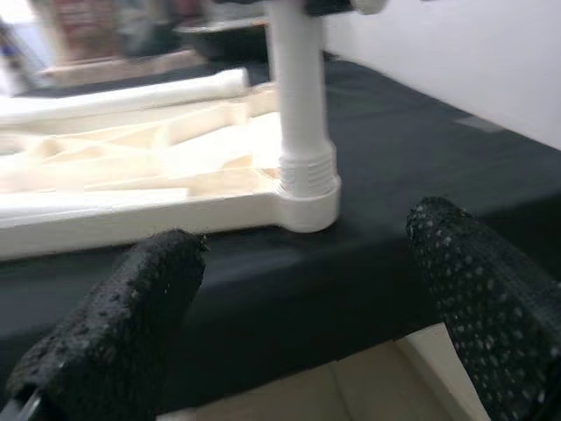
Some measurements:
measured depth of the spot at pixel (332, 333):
28.7 cm
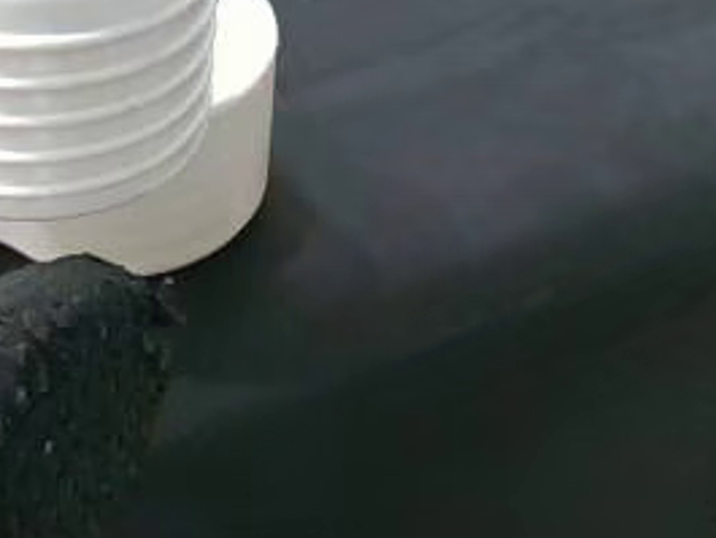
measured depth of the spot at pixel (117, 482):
9.3 cm
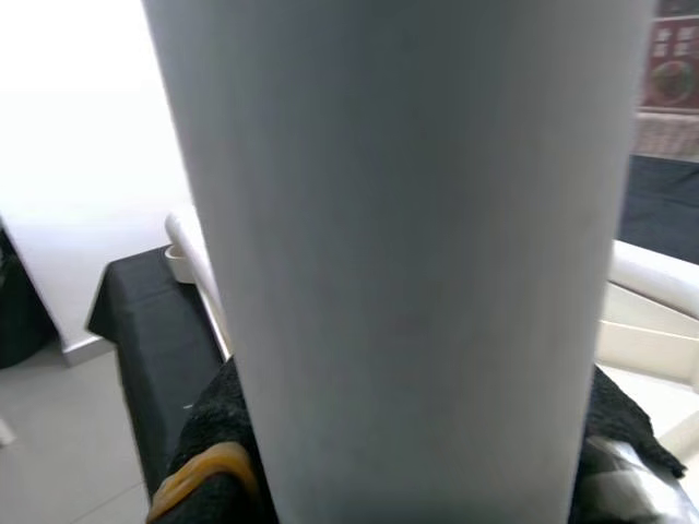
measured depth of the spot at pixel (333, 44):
4.3 cm
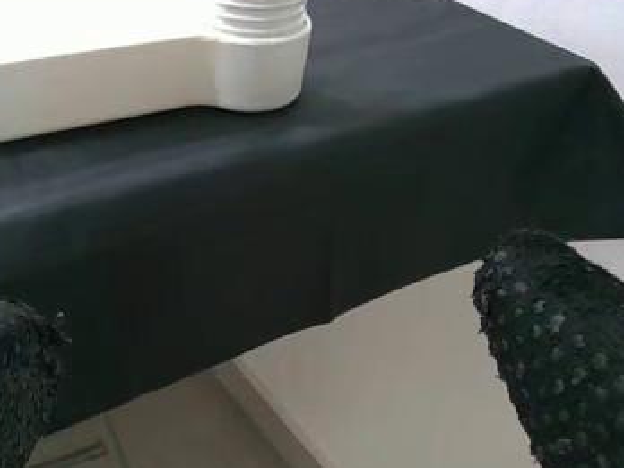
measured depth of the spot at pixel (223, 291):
30.1 cm
